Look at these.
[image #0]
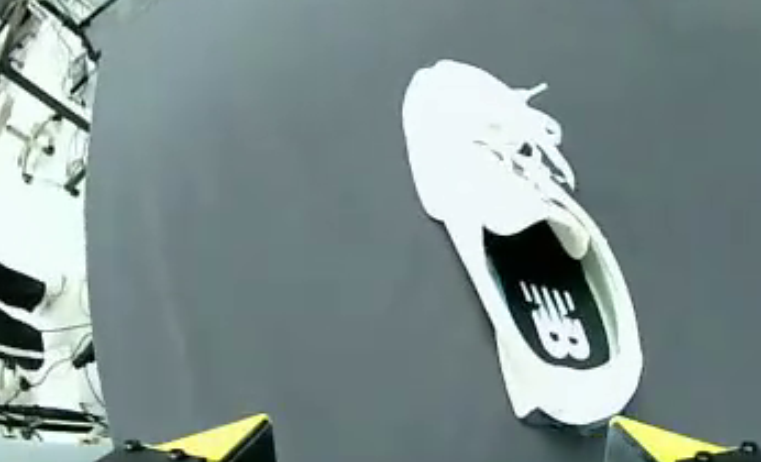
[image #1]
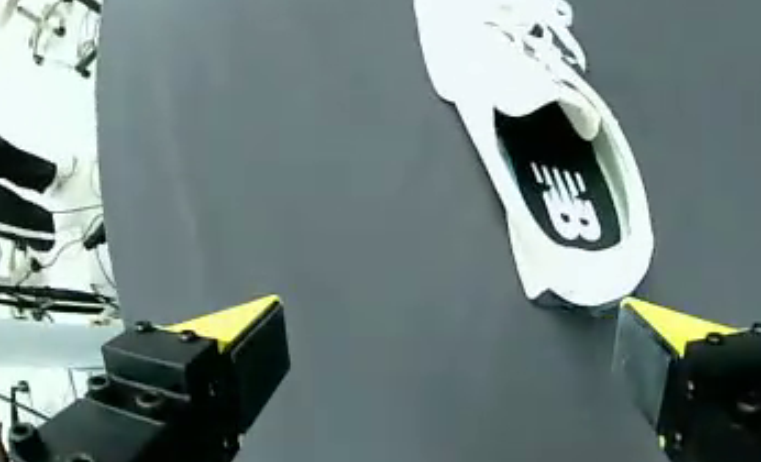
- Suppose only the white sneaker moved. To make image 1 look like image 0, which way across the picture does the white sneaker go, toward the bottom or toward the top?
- Toward the bottom.
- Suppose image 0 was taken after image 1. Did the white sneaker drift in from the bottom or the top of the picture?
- The top.
